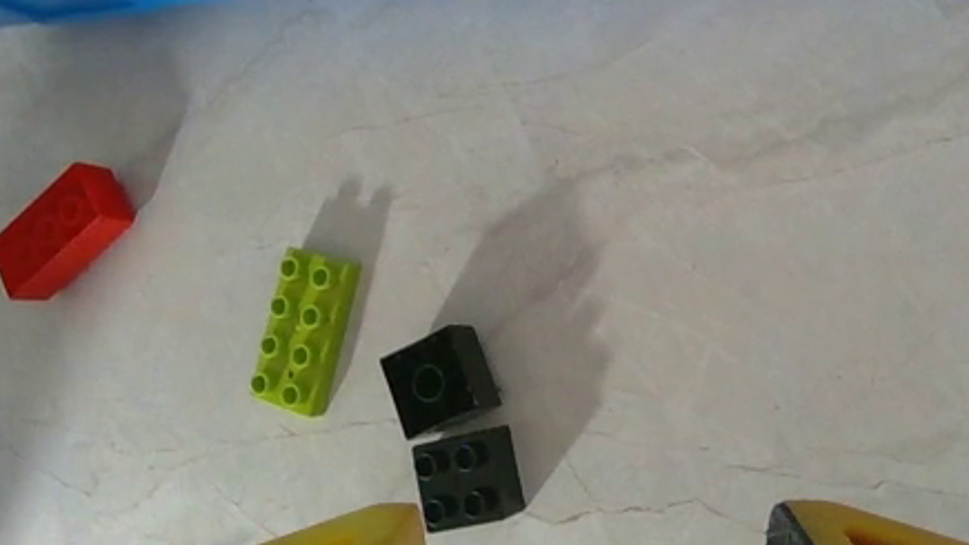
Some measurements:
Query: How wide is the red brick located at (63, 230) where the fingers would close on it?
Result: ~3.7 cm
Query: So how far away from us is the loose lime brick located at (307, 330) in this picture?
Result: ~35.0 cm
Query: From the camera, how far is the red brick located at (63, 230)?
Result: ~39.2 cm
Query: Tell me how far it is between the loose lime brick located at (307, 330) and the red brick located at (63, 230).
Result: ~13.8 cm
